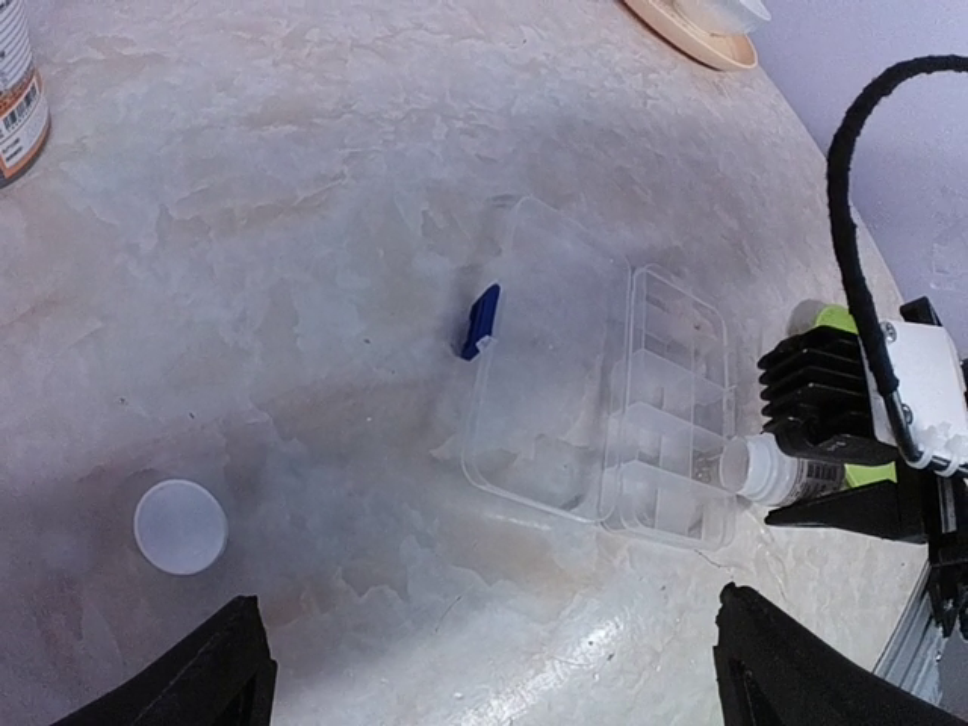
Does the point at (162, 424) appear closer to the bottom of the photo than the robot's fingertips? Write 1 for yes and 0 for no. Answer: 0
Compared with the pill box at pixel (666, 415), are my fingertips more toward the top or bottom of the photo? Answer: bottom
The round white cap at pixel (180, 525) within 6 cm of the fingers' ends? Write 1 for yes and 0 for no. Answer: 0
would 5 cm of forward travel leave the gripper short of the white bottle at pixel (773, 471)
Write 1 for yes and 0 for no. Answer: 1
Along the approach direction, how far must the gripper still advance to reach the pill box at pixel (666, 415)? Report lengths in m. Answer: 0.144
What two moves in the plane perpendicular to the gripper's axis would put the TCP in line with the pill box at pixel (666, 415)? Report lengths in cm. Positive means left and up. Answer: -8.5, -4.1
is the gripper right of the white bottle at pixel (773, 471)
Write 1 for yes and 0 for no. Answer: 0
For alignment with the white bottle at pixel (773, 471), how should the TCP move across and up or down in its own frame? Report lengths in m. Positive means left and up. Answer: -0.118, -0.039
